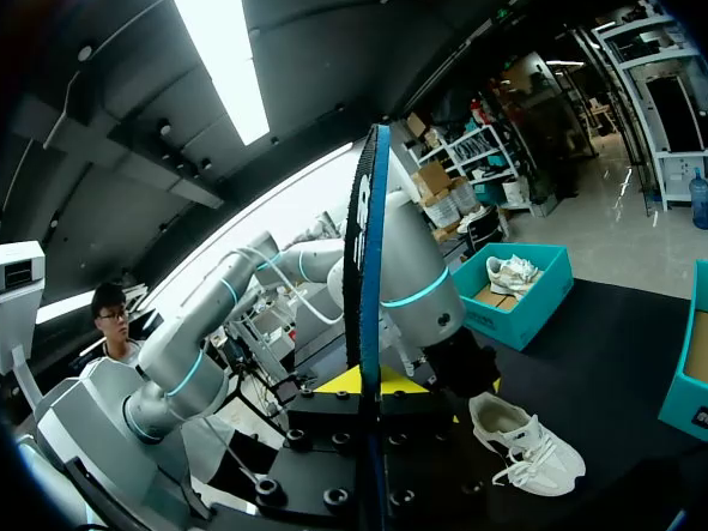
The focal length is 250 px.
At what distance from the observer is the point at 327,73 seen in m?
3.033

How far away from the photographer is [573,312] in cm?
48.0

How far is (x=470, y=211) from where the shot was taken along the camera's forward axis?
2.814 m

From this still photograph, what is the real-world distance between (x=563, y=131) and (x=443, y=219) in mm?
3670

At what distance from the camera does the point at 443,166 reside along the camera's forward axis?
169.36 inches

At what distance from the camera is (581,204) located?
211.6cm

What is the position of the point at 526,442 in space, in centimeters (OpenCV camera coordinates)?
(27.0, 28.4, 25.5)

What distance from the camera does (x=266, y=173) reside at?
4.522m

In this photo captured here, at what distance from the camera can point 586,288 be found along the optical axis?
498 mm

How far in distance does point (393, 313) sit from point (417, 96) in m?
4.980

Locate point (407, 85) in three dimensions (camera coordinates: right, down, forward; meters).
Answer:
(0.856, -3.102, 3.452)

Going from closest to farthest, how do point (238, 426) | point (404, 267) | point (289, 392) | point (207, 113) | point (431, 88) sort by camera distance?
point (404, 267), point (289, 392), point (207, 113), point (238, 426), point (431, 88)

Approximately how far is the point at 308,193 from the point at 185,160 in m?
2.452

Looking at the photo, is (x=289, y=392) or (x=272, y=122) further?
(x=272, y=122)

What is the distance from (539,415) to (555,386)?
0.076 m

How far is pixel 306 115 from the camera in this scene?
4085 millimetres

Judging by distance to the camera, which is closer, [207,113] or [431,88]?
[207,113]

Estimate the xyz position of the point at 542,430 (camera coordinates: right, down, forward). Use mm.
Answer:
(309, 277, 262)

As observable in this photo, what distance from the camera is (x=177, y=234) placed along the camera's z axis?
429.2 cm

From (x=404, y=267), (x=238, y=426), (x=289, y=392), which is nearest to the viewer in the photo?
(x=404, y=267)

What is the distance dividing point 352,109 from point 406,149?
1.450m

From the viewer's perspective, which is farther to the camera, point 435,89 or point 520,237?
point 435,89

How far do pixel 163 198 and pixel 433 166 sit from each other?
4266 mm
